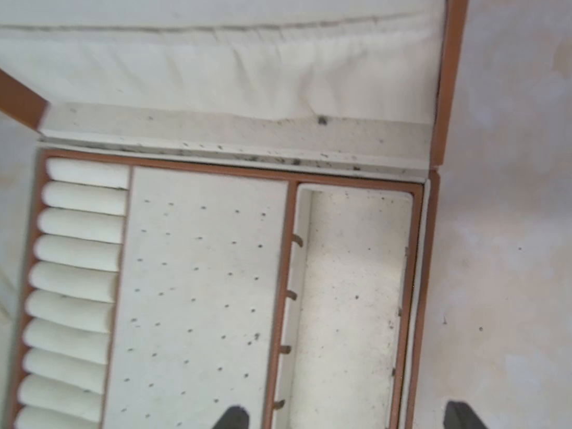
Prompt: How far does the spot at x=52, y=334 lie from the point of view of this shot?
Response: Roughly 0.213 m

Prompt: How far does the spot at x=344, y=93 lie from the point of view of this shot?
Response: Roughly 0.136 m

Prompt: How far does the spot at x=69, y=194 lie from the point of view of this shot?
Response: Roughly 0.207 m

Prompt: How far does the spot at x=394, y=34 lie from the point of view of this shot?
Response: Roughly 0.104 m

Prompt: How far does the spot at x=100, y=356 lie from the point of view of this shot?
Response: Roughly 0.201 m

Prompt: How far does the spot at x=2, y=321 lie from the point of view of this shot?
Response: Roughly 0.320 m

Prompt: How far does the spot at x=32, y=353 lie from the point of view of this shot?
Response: Roughly 0.219 m

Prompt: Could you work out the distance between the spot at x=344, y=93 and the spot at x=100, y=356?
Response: Roughly 0.175 m

